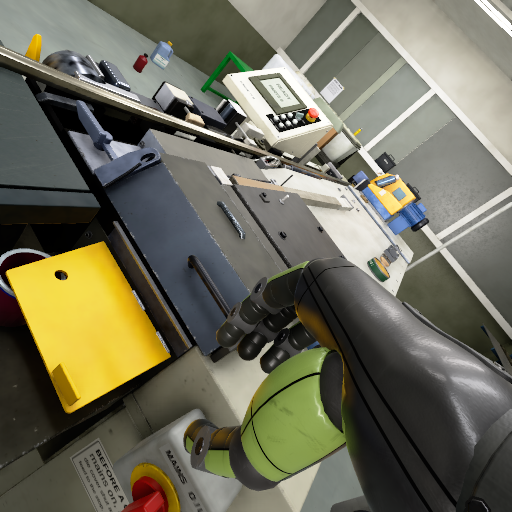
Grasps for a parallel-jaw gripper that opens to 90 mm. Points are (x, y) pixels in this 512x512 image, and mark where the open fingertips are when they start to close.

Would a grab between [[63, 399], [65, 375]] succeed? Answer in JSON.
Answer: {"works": false, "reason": "too_narrow"}

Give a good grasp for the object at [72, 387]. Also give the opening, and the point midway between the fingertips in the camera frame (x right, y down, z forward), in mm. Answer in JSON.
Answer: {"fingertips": [[48, 395], [78, 380]], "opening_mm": 27, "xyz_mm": [-167, 114, 281]}

